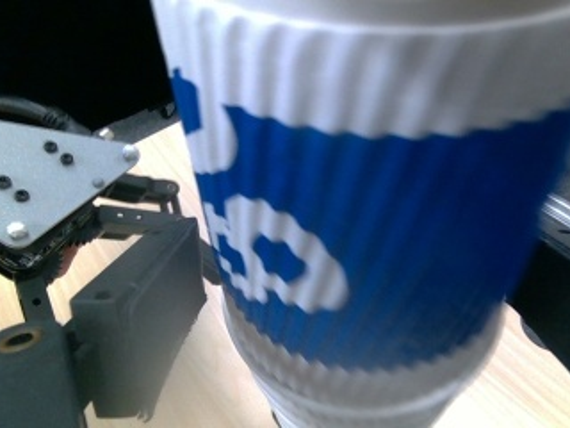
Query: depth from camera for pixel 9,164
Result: 151 mm
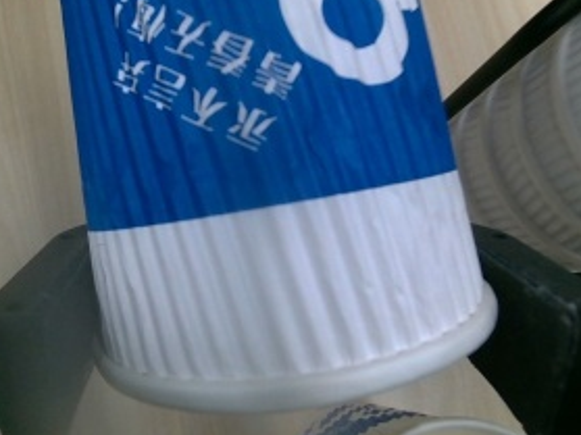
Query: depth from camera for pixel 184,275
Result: 61 mm
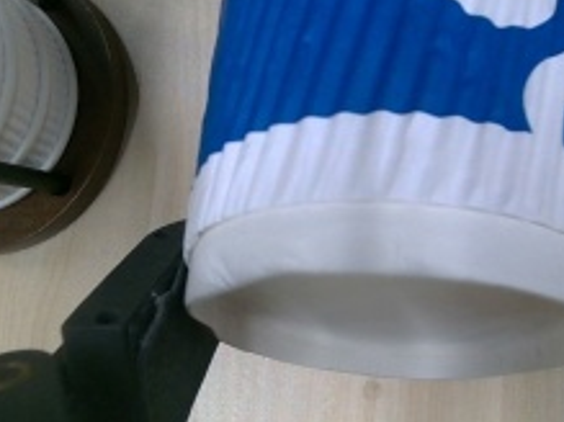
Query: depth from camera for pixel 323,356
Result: 94 mm
